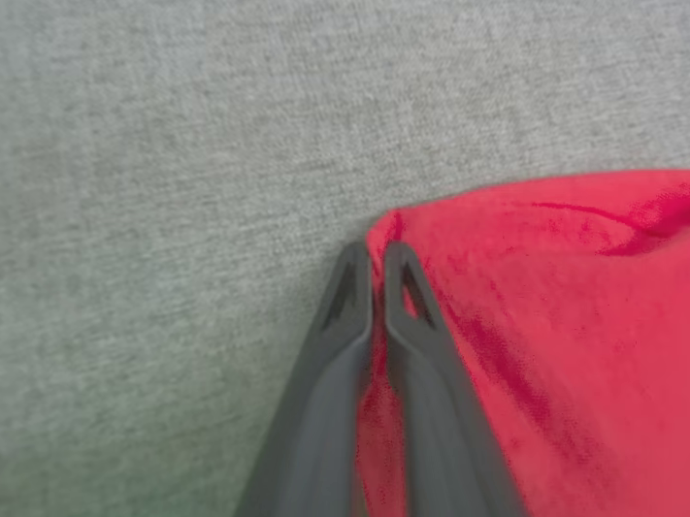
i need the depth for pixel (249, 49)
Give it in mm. Approximately 101 mm.
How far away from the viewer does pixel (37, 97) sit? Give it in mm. Approximately 96 mm.
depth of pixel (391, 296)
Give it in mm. Approximately 84 mm.
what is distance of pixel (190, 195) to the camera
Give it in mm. Approximately 97 mm.
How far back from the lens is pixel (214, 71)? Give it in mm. Approximately 100 mm.
